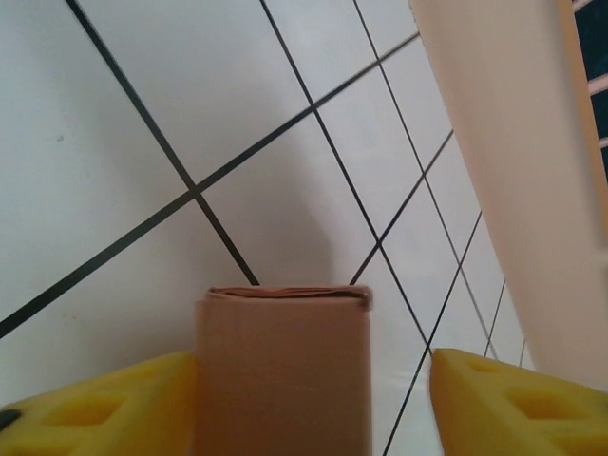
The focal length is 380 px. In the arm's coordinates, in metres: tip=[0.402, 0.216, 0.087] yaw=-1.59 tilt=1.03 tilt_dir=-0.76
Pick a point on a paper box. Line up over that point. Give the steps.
Paper box: pixel (281, 376)
Where the gripper would land: (312, 370)
Gap right in the picture ≈ -0.012 m
Gap up in the picture ≈ 0.000 m
Picture right, in the arm's axes = (cos(yaw), sin(yaw)) = (cos(-1.59), sin(-1.59)) = (-0.019, -1.000)
Picture up, in the arm's axes = (-sin(yaw), cos(yaw)) = (1.000, -0.019)
Move = gap right · picture right + gap up · picture up = -0.012 · (-0.019, -1.000) + 0.000 · (1.000, -0.019) = (0.000, 0.012) m
Goal = tip + move = (0.402, 0.216) + (0.000, 0.012) = (0.402, 0.228) m
Length of the move = √(0.000² + 0.012²) = 0.012 m
Lined up to begin with (within 0.02 m)? 0.012 < 0.02, so yes
